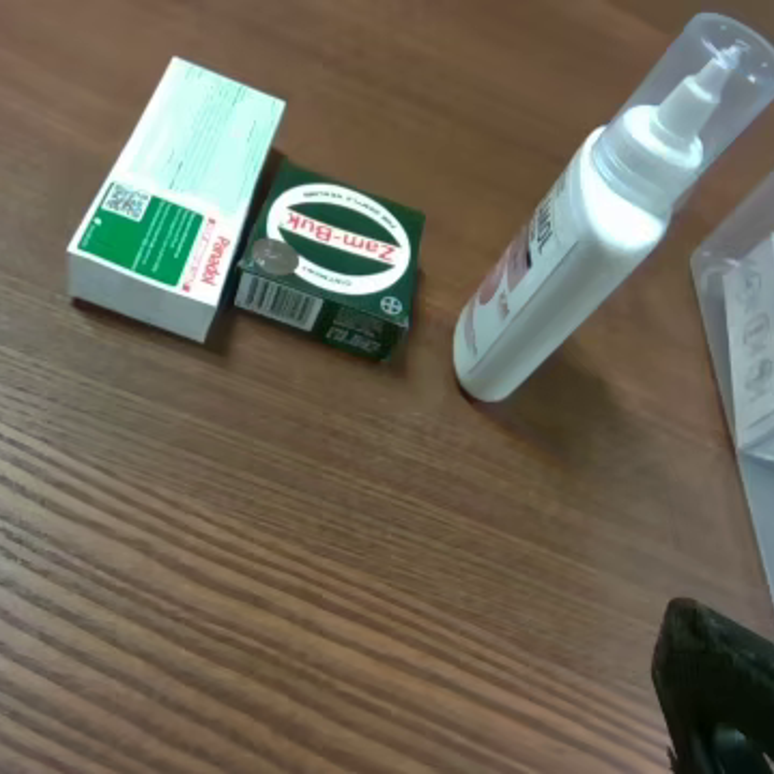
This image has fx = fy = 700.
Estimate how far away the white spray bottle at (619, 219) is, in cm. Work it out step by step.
True span ≈ 3.4 cm
Endpoints: (564, 174), (652, 246)
Span in the image = √((652 - 564)² + (246 - 174)²) = 114 px
Distance from the camera = focal length × true span / span in the image = 700 × 3.4 / 114 = 20.9 cm
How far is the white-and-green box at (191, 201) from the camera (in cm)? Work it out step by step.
True span ≈ 5.0 cm
Endpoints: (111, 172), (247, 221)
Span in the image = √((247 - 111)² + (221 - 172)²) = 145 px
Distance from the camera = focal length × true span / span in the image = 700 × 5.0 / 145 = 24.1 cm
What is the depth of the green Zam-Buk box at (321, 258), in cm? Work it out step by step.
True span ≈ 6.4 cm
Endpoints: (251, 232), (414, 293)
Span in the image = √((414 - 251)² + (293 - 232)²) = 174 px
Distance from the camera = focal length × true span / span in the image = 700 × 6.4 / 174 = 25.7 cm
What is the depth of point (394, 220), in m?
0.276
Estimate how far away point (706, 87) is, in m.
0.181
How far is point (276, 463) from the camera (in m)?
0.235
